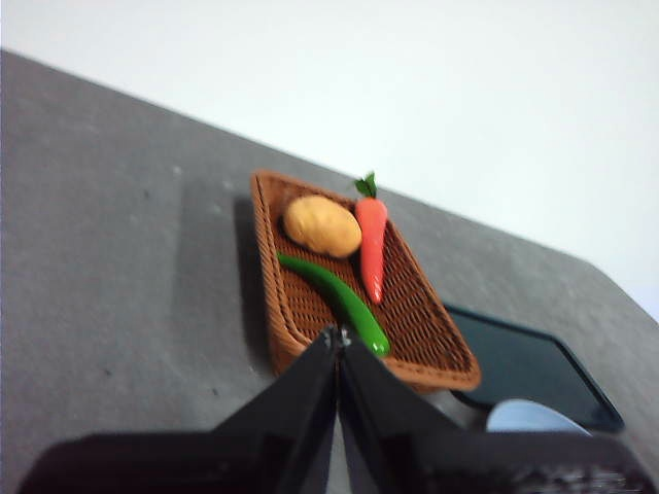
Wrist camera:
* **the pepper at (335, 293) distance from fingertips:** 32.5 centimetres
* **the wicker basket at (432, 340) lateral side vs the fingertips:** right
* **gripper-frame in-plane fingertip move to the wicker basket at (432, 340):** right by 9.0 centimetres, down by 16.7 centimetres
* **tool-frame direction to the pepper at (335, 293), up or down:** down
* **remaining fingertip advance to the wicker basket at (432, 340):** 28.1 centimetres
